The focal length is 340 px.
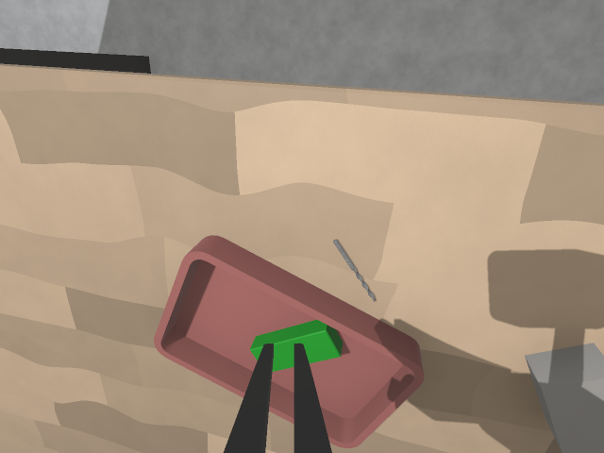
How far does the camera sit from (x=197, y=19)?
1.01 meters

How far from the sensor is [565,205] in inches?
8.07

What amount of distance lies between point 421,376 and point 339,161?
164mm

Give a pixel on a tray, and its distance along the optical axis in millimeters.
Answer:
[241,312], 287 millimeters

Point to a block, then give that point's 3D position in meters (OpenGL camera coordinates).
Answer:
(307, 333), at (0.004, -0.082, -0.262)

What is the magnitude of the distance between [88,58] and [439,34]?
2.979 ft

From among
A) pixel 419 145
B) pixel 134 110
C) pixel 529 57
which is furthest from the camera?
pixel 529 57

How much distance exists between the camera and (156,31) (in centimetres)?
105.0

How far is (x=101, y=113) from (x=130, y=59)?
944 mm

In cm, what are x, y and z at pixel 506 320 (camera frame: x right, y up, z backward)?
(14.6, -6.7, -24.4)

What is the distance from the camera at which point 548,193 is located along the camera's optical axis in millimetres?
204

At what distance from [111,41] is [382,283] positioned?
1241mm

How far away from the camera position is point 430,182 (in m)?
0.21

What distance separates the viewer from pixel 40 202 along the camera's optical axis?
0.28 meters

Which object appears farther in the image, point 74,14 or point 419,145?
point 74,14

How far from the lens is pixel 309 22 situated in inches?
37.74

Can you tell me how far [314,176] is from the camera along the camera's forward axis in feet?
0.75

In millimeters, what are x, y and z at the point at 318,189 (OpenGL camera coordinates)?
(11, 25, -232)

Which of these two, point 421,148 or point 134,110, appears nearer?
point 421,148
